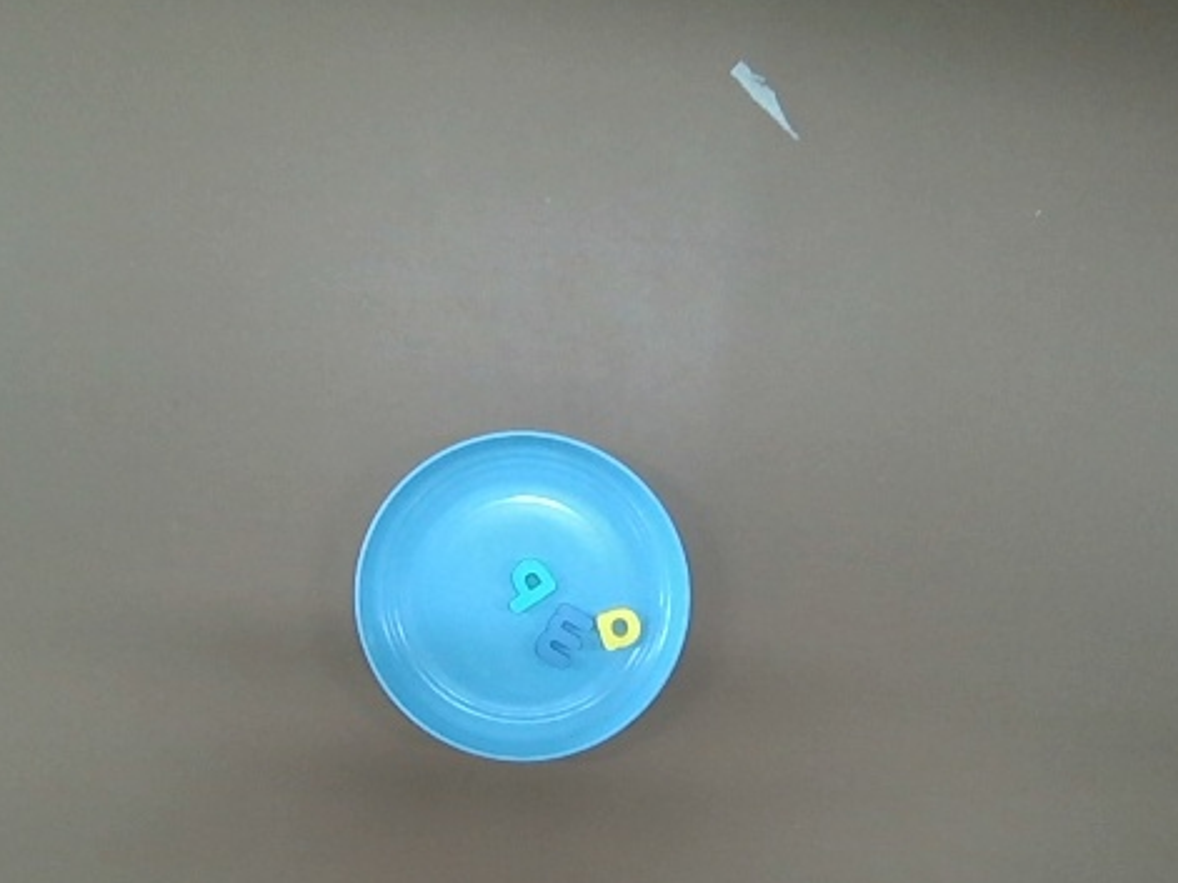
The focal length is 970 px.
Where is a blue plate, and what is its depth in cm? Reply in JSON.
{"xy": [523, 564], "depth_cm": 58.6}
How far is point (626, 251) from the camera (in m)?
0.563
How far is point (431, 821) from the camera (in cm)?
61.4
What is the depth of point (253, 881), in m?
0.621
